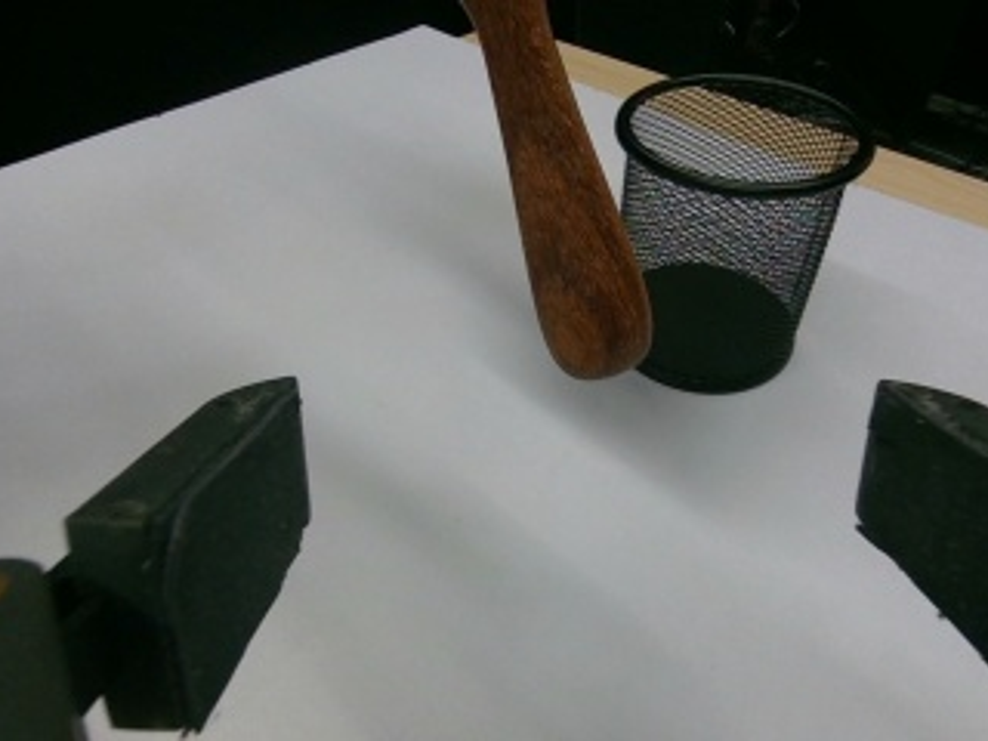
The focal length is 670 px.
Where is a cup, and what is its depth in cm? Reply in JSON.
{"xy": [745, 146], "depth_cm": 28.0}
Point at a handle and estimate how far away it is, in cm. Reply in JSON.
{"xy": [585, 279], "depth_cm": 17.1}
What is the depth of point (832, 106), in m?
0.248
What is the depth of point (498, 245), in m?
0.356
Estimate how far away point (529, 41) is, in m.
0.154
